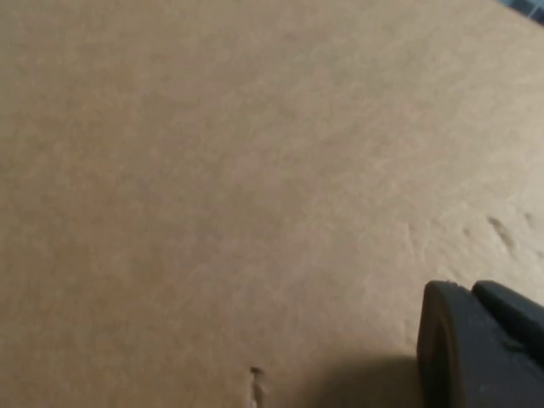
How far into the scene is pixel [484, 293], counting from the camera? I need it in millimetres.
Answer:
106 millimetres
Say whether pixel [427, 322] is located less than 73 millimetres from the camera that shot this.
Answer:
no
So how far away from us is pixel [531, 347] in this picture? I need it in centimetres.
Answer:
9 centimetres
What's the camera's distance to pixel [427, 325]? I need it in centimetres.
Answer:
11 centimetres
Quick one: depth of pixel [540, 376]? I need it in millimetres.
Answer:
76 millimetres
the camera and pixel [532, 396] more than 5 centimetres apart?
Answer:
yes
